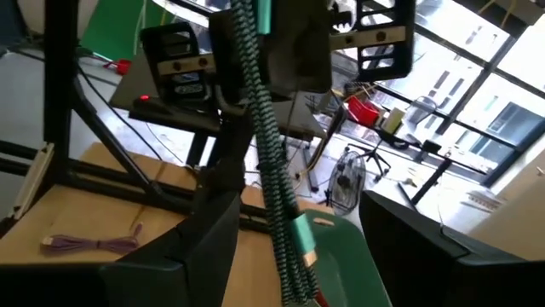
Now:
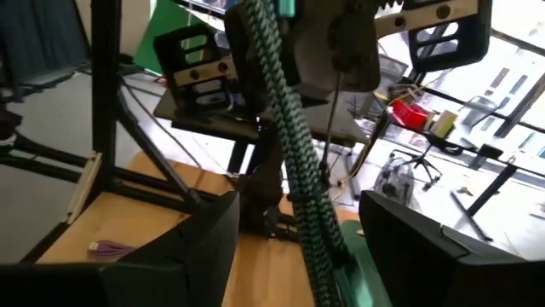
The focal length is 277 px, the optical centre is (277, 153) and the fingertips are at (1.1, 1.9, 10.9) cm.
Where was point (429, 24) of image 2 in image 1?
[371, 44]
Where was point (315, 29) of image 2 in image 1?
[284, 43]
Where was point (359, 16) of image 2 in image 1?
[318, 33]
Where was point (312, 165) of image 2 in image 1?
[280, 160]
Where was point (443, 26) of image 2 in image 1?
[383, 46]
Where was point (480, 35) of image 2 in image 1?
[408, 57]
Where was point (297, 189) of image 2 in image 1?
[267, 184]
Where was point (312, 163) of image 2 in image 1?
[280, 159]
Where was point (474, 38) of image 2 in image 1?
[404, 59]
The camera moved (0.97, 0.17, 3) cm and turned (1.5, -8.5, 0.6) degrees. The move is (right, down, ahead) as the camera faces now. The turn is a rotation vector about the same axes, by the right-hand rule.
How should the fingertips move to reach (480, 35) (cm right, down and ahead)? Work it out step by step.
In image 1: (408, 57)
Lens distortion: small
Without the rotation = (408, 57) rotated by (-1.5, 8.5, -0.6) degrees = (460, 55)
Shift in x = 460 - 480 = -20 px
Pixels from centre = 460 - 277 = 183 px
Depth = (focal length * move right - pixels from centre * move ahead) / shift = (277 * 0.97 - 183 * 3) / (-20) = (268.69 - 549) / (-20) = -280.31 / (-20) = 14.0 cm
Right of the camera ≈ 10.4 cm
Down from the camera ≈ -6.1 cm
From the fingertips = (right, down, depth) - fingertips = (10.4, -6.1, 14.0) - (1.1, 1.9, 10.9) = (9.3, -8.0, 3.1) cm
Between the fingers? no
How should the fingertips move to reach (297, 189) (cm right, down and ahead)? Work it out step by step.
In image 1: (267, 184)
Lens distortion: small, but the shift is too small to rely on once the turn is undone
Depth by eye ≈ 12.1 cm
Right of the camera = (x - centre x) * depth / focal length = (297 - 277) * 12.1 / 277 = 0.9 cm
Down from the camera = (y - centre y) * depth / focal length = (189 - 153) * 12.1 / 277 = 1.6 cm
From the fingertips = (right, down, depth) - fingertips = (0.9, 1.6, 12.1) - (1.1, 1.9, 10.9) = (-0.2, -0.3, 1.2) cm
Between the fingers? maybe
